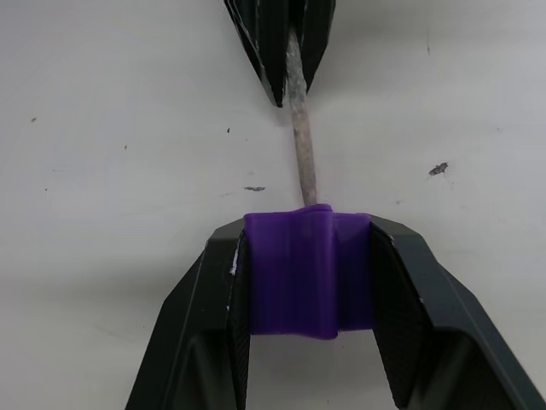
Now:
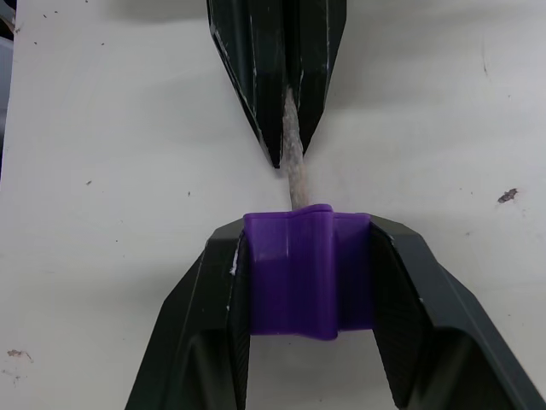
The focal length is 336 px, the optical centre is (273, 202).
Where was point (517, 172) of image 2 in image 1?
[450, 149]
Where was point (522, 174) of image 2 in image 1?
[455, 151]
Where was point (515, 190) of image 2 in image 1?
[447, 166]
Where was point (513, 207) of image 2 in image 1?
[443, 181]
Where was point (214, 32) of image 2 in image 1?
out of view
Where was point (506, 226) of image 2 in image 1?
[435, 198]
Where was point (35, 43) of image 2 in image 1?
out of view
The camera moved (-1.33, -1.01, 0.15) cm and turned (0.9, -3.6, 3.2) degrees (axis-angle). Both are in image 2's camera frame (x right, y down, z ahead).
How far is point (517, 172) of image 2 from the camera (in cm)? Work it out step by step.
In image 1: (450, 149)
Lens distortion: small
Corrected for the turn = (450, 149) rotated by (-0.9, 3.6, -3.2) degrees = (474, 142)
Parallax in x = 474 - 517 = -43 px
Pixels from centre = 474 - 273 = 201 px
Depth = (focal length * move right - pixels from centre * move ahead) / parallax = (336 * (-1.33) - 201 * 0.15) / (-43) = (-446.88 - 30.15) / (-43) = -477.03 / (-43) = 11.1 cm
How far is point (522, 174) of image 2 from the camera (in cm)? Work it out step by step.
In image 1: (455, 151)
Lens distortion: small
Corrected for the turn = (455, 151) rotated by (-0.9, 3.6, -3.2) degrees = (480, 144)
Parallax in x = 480 - 522 = -42 px
Pixels from centre = 480 - 273 = 207 px
Depth = (focal length * move right - pixels from centre * move ahead) / parallax = (336 * (-1.33) - 207 * 0.15) / (-42) = (-446.88 - 31.05) / (-42) = -477.93 / (-42) = 11.4 cm
